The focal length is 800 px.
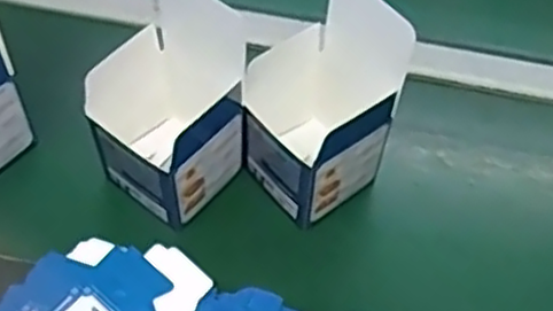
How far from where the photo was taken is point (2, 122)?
623 millimetres

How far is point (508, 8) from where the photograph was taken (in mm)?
779

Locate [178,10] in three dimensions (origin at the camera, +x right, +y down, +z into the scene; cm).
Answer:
(-7.1, -10.6, 59.0)

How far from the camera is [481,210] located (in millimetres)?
672

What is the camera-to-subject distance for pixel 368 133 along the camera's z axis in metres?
0.59

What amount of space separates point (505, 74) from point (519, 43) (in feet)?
0.24

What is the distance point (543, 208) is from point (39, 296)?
1.350 ft

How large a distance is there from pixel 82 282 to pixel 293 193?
172mm

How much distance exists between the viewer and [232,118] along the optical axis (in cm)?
58.8

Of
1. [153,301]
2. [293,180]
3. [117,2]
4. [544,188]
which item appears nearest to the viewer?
[153,301]

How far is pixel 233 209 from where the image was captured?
650 mm

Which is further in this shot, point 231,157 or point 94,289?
point 231,157

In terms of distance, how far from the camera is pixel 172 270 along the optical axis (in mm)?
533

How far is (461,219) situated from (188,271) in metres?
0.26

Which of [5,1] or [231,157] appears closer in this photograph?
[231,157]

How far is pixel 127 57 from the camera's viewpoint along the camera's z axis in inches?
23.06

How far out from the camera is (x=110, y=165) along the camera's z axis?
62.5 centimetres

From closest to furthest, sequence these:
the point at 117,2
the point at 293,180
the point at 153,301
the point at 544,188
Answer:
the point at 153,301, the point at 293,180, the point at 544,188, the point at 117,2

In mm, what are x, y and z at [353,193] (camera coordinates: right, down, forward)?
(64, 31, 654)

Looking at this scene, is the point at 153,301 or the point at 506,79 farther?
the point at 506,79

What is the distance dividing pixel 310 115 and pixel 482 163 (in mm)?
155

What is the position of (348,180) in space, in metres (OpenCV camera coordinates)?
(0.056, 0.020, 0.620)

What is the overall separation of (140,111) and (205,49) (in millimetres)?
71
